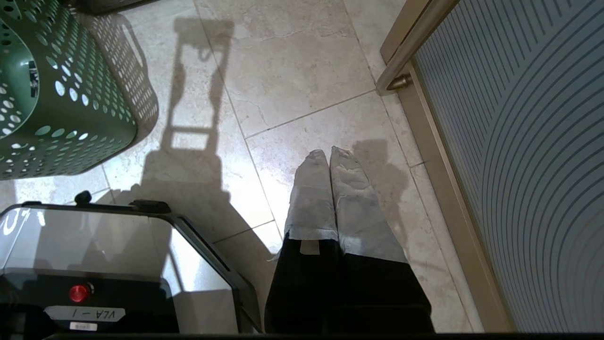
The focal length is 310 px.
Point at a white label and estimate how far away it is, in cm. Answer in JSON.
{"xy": [78, 326], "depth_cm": 43.2}
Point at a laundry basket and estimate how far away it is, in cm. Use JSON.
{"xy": [68, 124], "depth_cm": 44.7}
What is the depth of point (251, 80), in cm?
67.6
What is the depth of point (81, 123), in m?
0.47
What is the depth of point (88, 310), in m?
0.43
